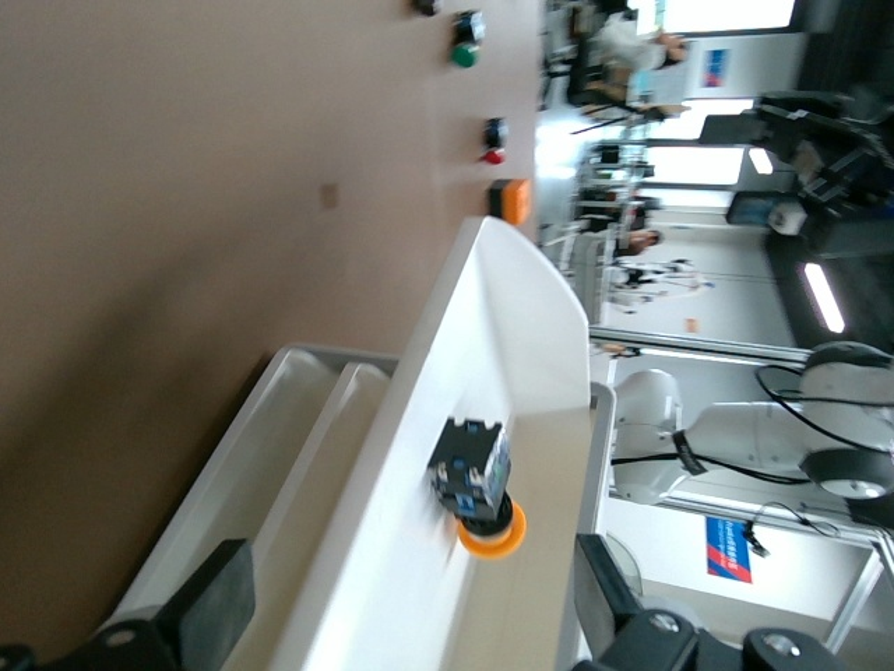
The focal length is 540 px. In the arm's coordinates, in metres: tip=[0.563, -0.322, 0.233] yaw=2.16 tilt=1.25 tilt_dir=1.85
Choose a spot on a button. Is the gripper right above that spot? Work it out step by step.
Button: pixel (474, 482)
Going straight down, the gripper lands: left of the image
Offset right in the image ≈ 0.084 m
Offset up in the image ≈ -0.038 m
Image right, in the arm's axes = (cos(yaw), sin(yaw)) = (cos(2.16), sin(2.16)) = (-0.556, 0.831)
Image up, in the arm's axes = (-sin(yaw), cos(yaw)) = (-0.831, -0.556)
Move = offset right × image right + offset up × image up = 0.084 × (-0.556, 0.831) + (-0.038) × (-0.831, -0.556) = (-0.015, 0.091) m
New position = tip + move = (0.563, -0.322) + (-0.015, 0.091) = (0.548, -0.231) m
Distance to move = √((-0.015)² + 0.091²) = 0.092 m
Lined up (within 0.02 m)? 0.092 ≥ 0.02, so no
